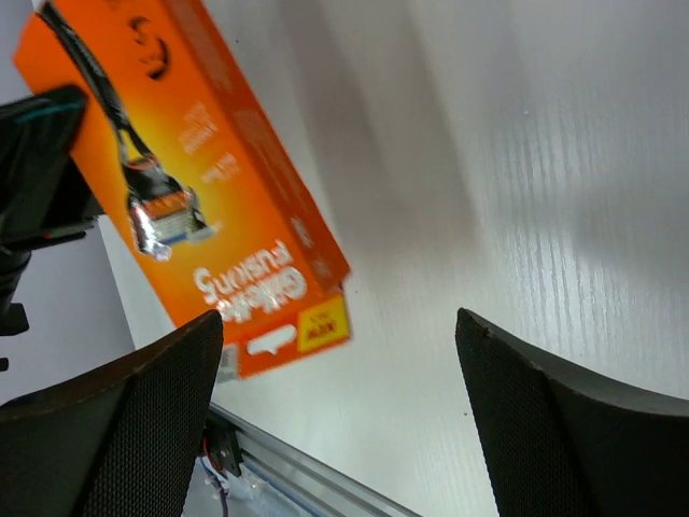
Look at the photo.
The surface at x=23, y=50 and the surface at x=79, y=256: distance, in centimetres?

63.5

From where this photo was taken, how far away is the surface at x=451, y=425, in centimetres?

24.2

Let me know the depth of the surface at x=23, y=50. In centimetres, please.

19.9

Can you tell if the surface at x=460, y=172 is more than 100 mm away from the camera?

yep

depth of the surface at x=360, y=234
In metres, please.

0.256

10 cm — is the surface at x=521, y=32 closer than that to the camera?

nope

